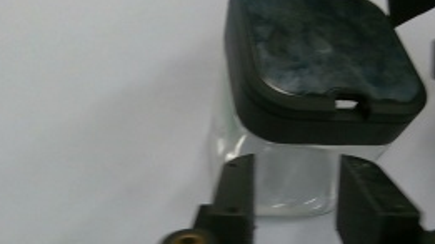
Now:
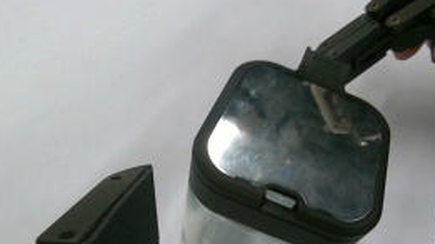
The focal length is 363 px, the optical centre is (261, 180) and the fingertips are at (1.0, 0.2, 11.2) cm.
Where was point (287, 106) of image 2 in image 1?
[298, 17]
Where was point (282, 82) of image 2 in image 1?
out of view
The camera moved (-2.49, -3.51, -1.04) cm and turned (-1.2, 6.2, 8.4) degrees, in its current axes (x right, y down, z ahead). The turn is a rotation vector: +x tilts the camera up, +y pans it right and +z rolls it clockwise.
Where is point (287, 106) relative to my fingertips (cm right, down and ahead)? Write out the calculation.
Same point in image 1: (298, 17)
Lens distortion: small
Without the rotation = (298, 17) rotated by (1.2, -6.2, -8.4) degrees = (234, 7)
Disparity in y = 7 - 106 = -99 px
Pixels from centre = 7 - 180 = -173 px
Depth = (focal length * move down - pixels from centre * move ahead) / disparity = (363 * (-3.51) - (-173) * (-1.04)) / (-99) = (-1274.13 - 179.92) / (-99) = -1454.05 / (-99) = 14.7 cm
Right of the camera = (x - centre x) * depth / focal length = (287 - 261) * 14.7 / 363 = 1.1 cm
Down from the camera = (y - centre y) * depth / focal length = (106 - 180) * 14.7 / 363 = -3.0 cm
From the fingertips = (right, down, depth) - fingertips = (1.1, -3.0, 14.7) - (1.0, 0.2, 11.2) = (0.1, -3.2, 3.5) cm
Between the fingers? no
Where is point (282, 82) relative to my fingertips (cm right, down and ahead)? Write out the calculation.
Same point in image 1: out of view, so can't triangulate
Depth by eye ≈ 15.6 cm
Right of the camera = (x - centre x) * depth / focal length = (282 - 261) * 15.6 / 363 = 0.9 cm
Down from the camera = (y - centre y) * depth / focal length = (82 - 180) * 15.6 / 363 = -4.2 cm
From the fingertips = (right, down, depth) - fingertips = (0.9, -4.2, 15.6) - (1.0, 0.2, 11.2) = (-0.1, -4.4, 4.4) cm
Between the fingers? no
